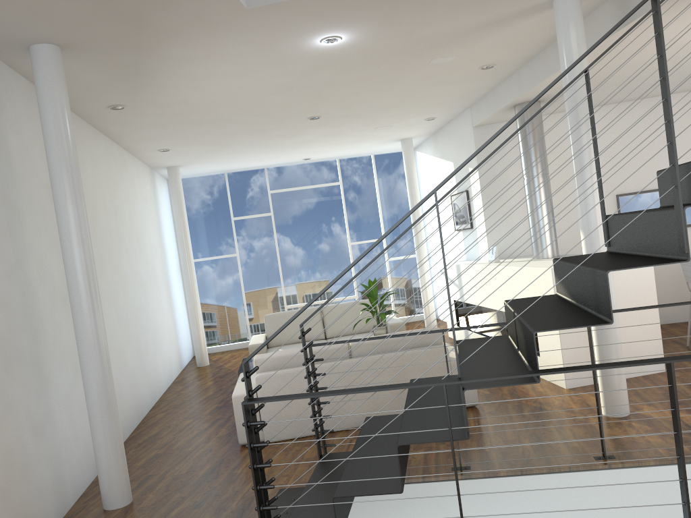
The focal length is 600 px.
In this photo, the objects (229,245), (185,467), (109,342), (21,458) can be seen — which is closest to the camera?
(21,458)

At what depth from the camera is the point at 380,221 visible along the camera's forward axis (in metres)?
8.43

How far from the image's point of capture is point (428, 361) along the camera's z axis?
155 inches

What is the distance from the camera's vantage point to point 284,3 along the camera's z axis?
2.93 m

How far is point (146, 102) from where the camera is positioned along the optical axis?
169 inches

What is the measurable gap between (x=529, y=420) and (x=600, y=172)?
1.62 metres

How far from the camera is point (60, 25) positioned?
2.82 m

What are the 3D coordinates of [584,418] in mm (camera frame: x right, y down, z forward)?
(1393, 841, 3494)

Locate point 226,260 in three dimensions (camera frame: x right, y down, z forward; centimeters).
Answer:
(-163, -20, 820)

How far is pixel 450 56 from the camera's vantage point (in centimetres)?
420

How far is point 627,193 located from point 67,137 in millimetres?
5022

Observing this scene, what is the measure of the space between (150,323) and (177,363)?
1.18 meters

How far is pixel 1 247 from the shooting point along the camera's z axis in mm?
2841

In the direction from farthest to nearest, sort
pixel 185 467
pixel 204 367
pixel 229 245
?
pixel 229 245 > pixel 204 367 > pixel 185 467

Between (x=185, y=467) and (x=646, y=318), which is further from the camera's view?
(x=646, y=318)

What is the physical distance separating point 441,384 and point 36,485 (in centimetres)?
211

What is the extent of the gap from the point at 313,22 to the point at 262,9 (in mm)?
352

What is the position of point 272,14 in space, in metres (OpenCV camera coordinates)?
(-0.37, -1.32, 3.04)

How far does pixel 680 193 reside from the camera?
6.01 ft

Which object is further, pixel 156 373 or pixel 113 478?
pixel 156 373

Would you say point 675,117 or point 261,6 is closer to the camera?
point 261,6

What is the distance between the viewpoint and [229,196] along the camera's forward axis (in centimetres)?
815

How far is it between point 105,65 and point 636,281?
12.1 feet
